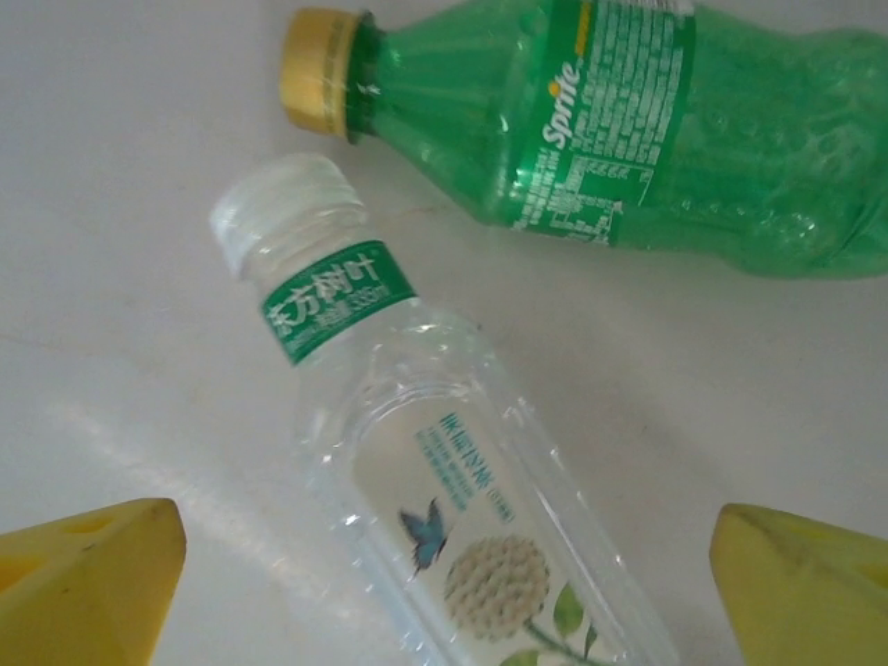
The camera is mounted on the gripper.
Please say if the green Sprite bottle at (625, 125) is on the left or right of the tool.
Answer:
right
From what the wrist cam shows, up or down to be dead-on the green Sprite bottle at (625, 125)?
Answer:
up
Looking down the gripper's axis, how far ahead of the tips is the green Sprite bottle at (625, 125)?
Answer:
around 5.4 cm
